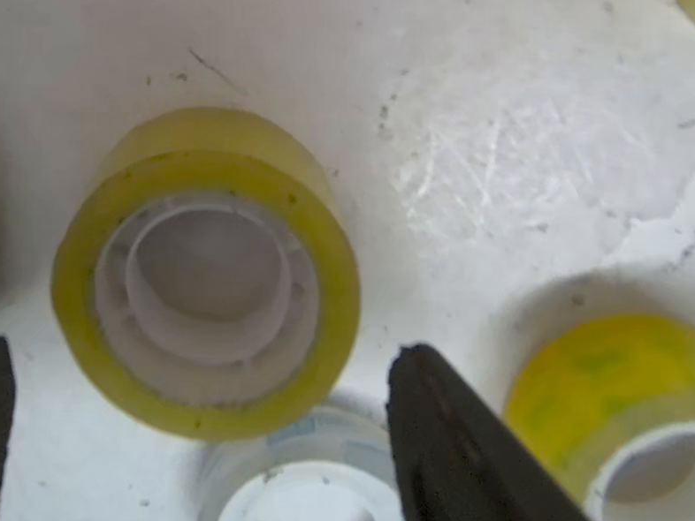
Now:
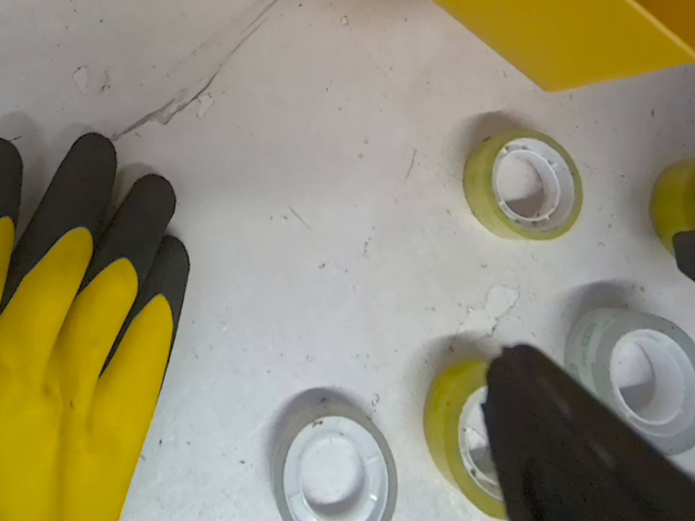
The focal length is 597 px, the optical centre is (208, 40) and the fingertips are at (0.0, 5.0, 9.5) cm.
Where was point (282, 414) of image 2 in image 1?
[207, 440]
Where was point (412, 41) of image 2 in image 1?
out of view
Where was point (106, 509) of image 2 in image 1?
out of view
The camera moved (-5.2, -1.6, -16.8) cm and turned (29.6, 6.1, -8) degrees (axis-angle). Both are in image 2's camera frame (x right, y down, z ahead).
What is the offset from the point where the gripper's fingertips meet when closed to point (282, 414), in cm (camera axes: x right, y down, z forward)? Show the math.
In image 1: (207, 440)
Lens distortion: small
Corrected for the turn = (207, 440) rotated by (-29.6, -6.1, 8) degrees = (-27, 1234)
Disparity in y = 1234 - 414 = 820 px
Pixels from centre = 1234 - 40 = 1194 px
Depth = (focal length * move down - pixels from centre * move ahead) / disparity = (597 * (-1.6) - 1194 * (-16.8)) / 820 = (-955.2 - (-20059.2)) / 820 = 19104 / 820 = 23.3 cm
Right of the camera ~ 2.9 cm
Down from the camera ~ 13.7 cm
Offset = (right, down, depth) - fingertips = (2.9, 13.7, 23.3) - (0.0, 5.0, 9.5) = (2.9, 8.7, 13.8) cm
Would closing now pinch that exact spot? no
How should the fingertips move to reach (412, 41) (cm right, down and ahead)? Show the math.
In image 1: out of view, so can't triangulate
Depth ~ 28.0 cm
Right of the camera = (x - centre x) * depth / focal length = (412 - 208) * 28.0 / 597 = 9.6 cm
Down from the camera = (y - centre y) * depth / focal length = (41 - 40) * 28.0 / 597 = 0.0 cm
Offset = (right, down, depth) - fingertips = (9.6, 0.0, 28.0) - (0.0, 5.0, 9.5) = (9.6, -5.0, 18.5) cm
Would closing now pinch that exact spot? no
